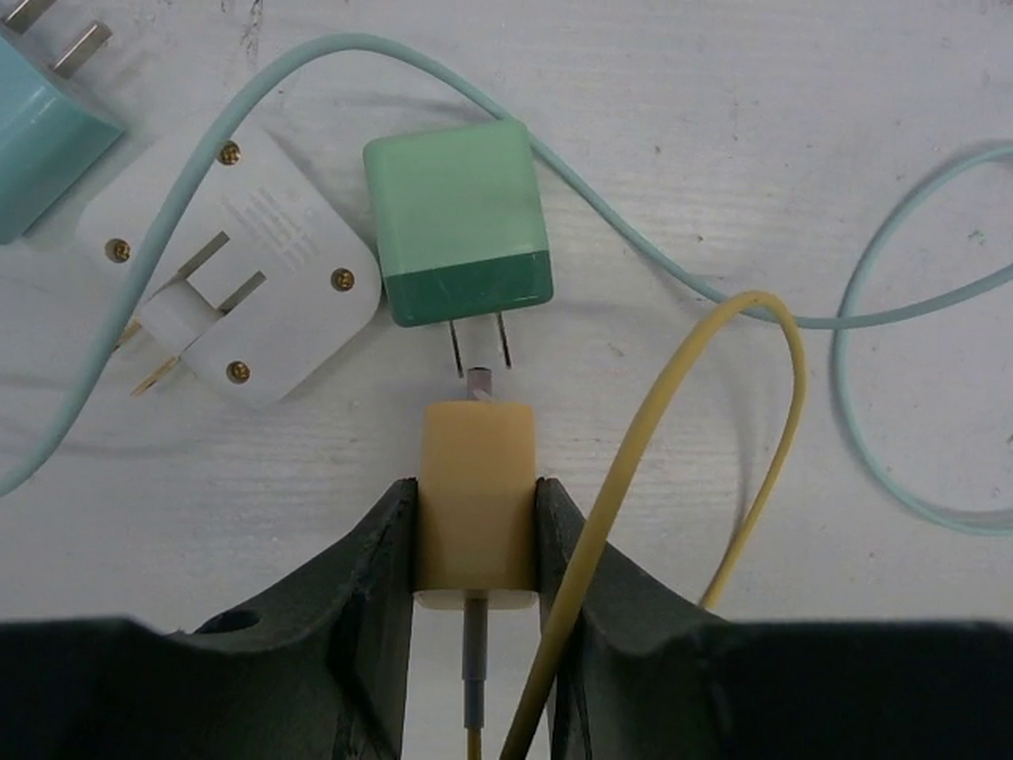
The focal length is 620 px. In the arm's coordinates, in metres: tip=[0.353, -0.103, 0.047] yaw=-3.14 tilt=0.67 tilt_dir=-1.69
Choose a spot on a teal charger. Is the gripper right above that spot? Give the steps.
Teal charger: pixel (40, 125)
Going straight down, the gripper lands at: (482, 487)
Error right in the picture ≈ -0.096 m
Error up in the picture ≈ 0.082 m
Picture right, in the arm's axes = (cos(yaw), sin(yaw)) = (cos(-3.14), sin(-3.14)) = (-1.000, -0.002)
Picture up, in the arm's axes = (-sin(yaw), cos(yaw)) = (0.002, -1.000)
Move = error right × picture right + error up × picture up = -0.096 × (-1.000, -0.002) + 0.082 × (0.002, -1.000) = (0.096, -0.082) m
Target = tip + move = (0.353, -0.103) + (0.096, -0.082) = (0.449, -0.185) m
Distance to move = √(0.096² + (-0.082)²) = 0.126 m
Lined up (within 0.02 m)? 0.126 ≥ 0.02, so no
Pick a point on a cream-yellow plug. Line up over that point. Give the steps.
Cream-yellow plug: pixel (475, 452)
Going straight down, the gripper lands at: (482, 487)
Error right in the picture ≈ -0.002 m
Error up in the picture ≈ 0.014 m
Picture right, in the arm's axes = (cos(yaw), sin(yaw)) = (cos(-3.14), sin(-3.14)) = (-1.000, -0.002)
Picture up, in the arm's axes = (-sin(yaw), cos(yaw)) = (0.002, -1.000)
Move = error right × picture right + error up × picture up = -0.002 × (-1.000, -0.002) + 0.014 × (0.002, -1.000) = (0.002, -0.014) m
Target = tip + move = (0.353, -0.103) + (0.002, -0.014) = (0.355, -0.117) m
Distance to move = √(0.002² + (-0.014)²) = 0.014 m
Already lined up (within 0.02 m)? 0.014 < 0.02, so yes
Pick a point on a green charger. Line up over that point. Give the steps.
Green charger: pixel (459, 222)
Going straight down, the gripper lands at: (482, 487)
Error right in the picture ≈ -0.005 m
Error up in the picture ≈ 0.063 m
Picture right, in the arm's axes = (cos(yaw), sin(yaw)) = (cos(-3.14), sin(-3.14)) = (-1.000, -0.002)
Picture up, in the arm's axes = (-sin(yaw), cos(yaw)) = (0.002, -1.000)
Move = error right × picture right + error up × picture up = -0.005 × (-1.000, -0.002) + 0.063 × (0.002, -1.000) = (0.005, -0.063) m
Target = tip + move = (0.353, -0.103) + (0.005, -0.063) = (0.358, -0.166) m
Distance to move = √(0.005² + (-0.063)²) = 0.063 m
Already lined up (within 0.02 m)? 0.063 ≥ 0.02, so no
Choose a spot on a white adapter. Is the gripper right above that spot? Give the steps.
White adapter: pixel (238, 269)
Going straight down, the gripper lands at: (482, 487)
Error right in the picture ≈ -0.059 m
Error up in the picture ≈ 0.051 m
Picture right, in the arm's axes = (cos(yaw), sin(yaw)) = (cos(-3.14), sin(-3.14)) = (-1.000, -0.002)
Picture up, in the arm's axes = (-sin(yaw), cos(yaw)) = (0.002, -1.000)
Move = error right × picture right + error up × picture up = -0.059 × (-1.000, -0.002) + 0.051 × (0.002, -1.000) = (0.059, -0.051) m
Target = tip + move = (0.353, -0.103) + (0.059, -0.051) = (0.412, -0.154) m
Distance to move = √(0.059² + (-0.051)²) = 0.078 m
Lined up (within 0.02 m)? 0.078 ≥ 0.02, so no
